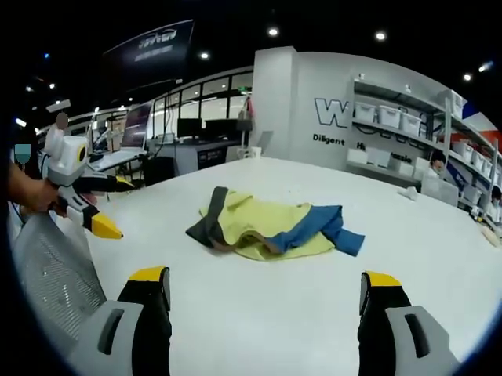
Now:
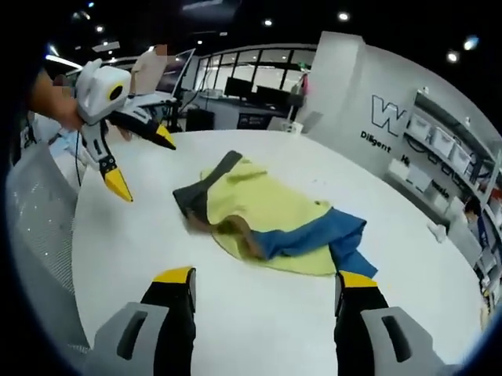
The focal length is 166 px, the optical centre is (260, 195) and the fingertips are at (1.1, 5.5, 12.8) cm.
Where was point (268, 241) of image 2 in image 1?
[279, 241]
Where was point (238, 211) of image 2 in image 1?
[248, 228]
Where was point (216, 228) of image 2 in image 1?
[236, 245]
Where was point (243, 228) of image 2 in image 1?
[259, 237]
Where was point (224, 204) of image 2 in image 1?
[233, 228]
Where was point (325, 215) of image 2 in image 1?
[309, 212]
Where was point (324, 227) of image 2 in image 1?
[312, 220]
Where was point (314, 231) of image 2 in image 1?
[306, 225]
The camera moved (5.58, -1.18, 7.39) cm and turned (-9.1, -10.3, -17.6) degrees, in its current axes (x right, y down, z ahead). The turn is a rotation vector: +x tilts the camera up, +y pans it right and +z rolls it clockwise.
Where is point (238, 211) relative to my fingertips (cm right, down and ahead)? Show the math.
Match in image 1: (248, 228)
Lens distortion: small
Without the rotation = (248, 228) rotated by (9.1, 10.3, 17.6) degrees = (272, 201)
Parallax in x = 272 - 238 = 34 px
Pixels from centre = 272 - 260 = 12 px
Depth = (focal length * move right - pixels from centre * move ahead) / parallax = (166 * 5.58 - 12 * 7.39) / 34 = (926.28 - 88.68) / 34 = 837.6 / 34 = 24.6 cm
Right of the camera = (x - centre x) * depth / focal length = (238 - 260) * 24.6 / 166 = -3.3 cm
Down from the camera = (y - centre y) * depth / focal length = (211 - 195) * 24.6 / 166 = 2.4 cm
Offset = (right, down, depth) - fingertips = (-3.3, 2.4, 24.6) - (1.1, 5.5, 12.8) = (-4.4, -3.1, 11.8) cm
Is that point where the fingertips would close? no
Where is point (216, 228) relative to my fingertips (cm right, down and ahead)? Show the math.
Match in image 1: (236, 245)
Lens distortion: small
Without the rotation = (236, 245) rotated by (9.1, 10.3, 17.6) degrees = (256, 213)
Parallax in x = 256 - 216 = 40 px
Pixels from centre = 256 - 260 = -4 px
Depth = (focal length * move right - pixels from centre * move ahead) / parallax = (166 * 5.58 - (-4) * 7.39) / 40 = (926.28 - (-29.56)) / 40 = 955.84 / 40 = 23.9 cm
Right of the camera: about -6.6 cm
Down from the camera: about 4.9 cm
Offset = (right, down, depth) - fingertips = (-6.6, 4.9, 23.9) - (1.1, 5.5, 12.8) = (-7.7, -0.6, 11.1) cm
Is that point where the fingertips would close? no
